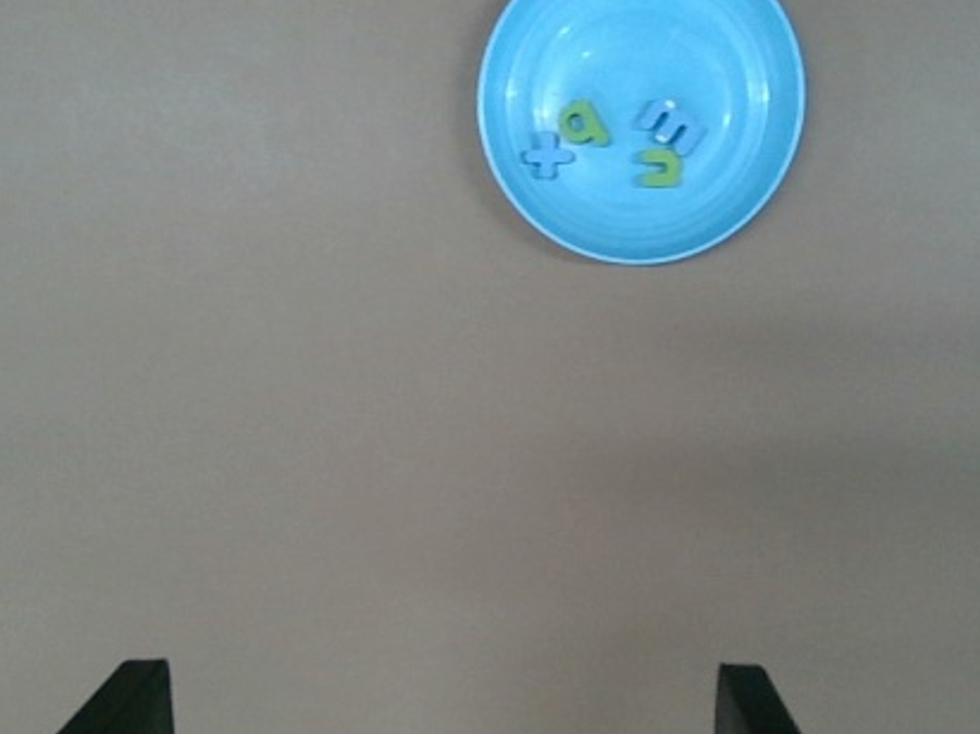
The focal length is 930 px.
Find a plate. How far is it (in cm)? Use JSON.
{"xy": [685, 13], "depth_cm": 57.6}
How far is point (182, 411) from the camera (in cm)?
63.7
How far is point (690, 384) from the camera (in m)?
0.623
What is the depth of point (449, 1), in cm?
58.5
